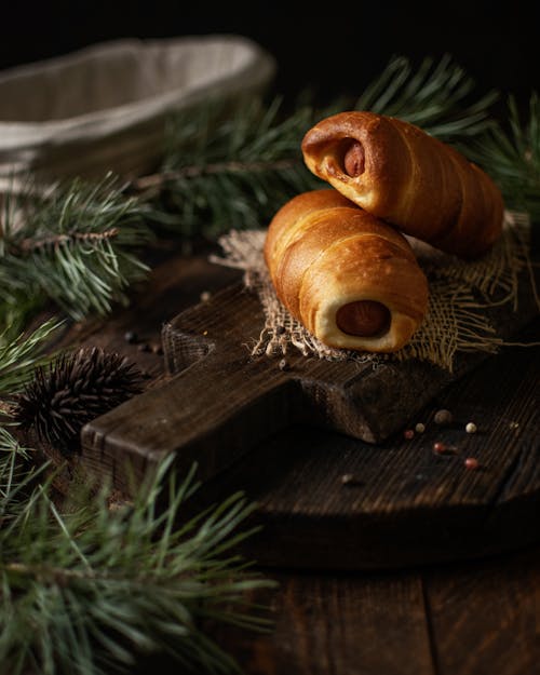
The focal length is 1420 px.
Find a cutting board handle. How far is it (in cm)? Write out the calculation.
Pixel: (193, 417)
Edges: (83, 458), (293, 380)
Span in pixels = √((293 − 83)² + (458 − 380)²) = 224 px
Real span ≈ 9.8 cm
Distance = focal length × real span ÷ span in pixels = 1420 × 9.8 ÷ 224 = 62.1 cm
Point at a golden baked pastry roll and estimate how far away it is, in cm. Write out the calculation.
Pixel: (406, 180)
Edges: (311, 129), (499, 230)
Span in pixels = √((499 − 311)² + (230 − 129)²) = 213 px
Real span ≈ 10.3 cm
Distance = focal length × real span ÷ span in pixels = 1420 × 10.3 ÷ 213 = 68.7 cm
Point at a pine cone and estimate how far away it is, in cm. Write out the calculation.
Pixel: (76, 394)
Edges: (22, 426), (131, 363)
Span in pixels = √((131 − 22)² + (426 − 363)²) = 126 px
Real span ≈ 5.7 cm
Distance = focal length × real span ÷ span in pixels = 1420 × 5.7 ÷ 126 = 64.2 cm
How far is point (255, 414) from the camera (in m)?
0.631
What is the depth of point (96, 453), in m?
0.610
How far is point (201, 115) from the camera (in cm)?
87.4
